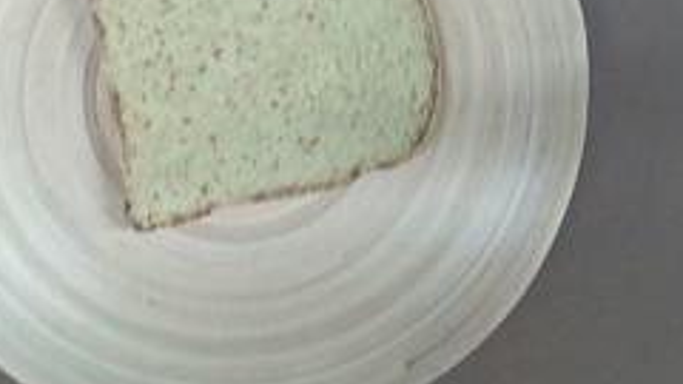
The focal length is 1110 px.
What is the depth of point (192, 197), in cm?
47.6
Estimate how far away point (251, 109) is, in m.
0.473
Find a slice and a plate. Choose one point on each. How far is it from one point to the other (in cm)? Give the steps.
Slice: pixel (274, 69), depth ≈ 47.1 cm
Plate: pixel (274, 320), depth ≈ 50.2 cm
Difference in the image plane ≈ 11.3 cm
Depth difference = 50.2 − 47.1 = 3.1 cm
Total distance = √(difference in the image plane² + depth difference²) = √(11.3² + 3.1²) = 11.7 cm
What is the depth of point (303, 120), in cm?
47.7
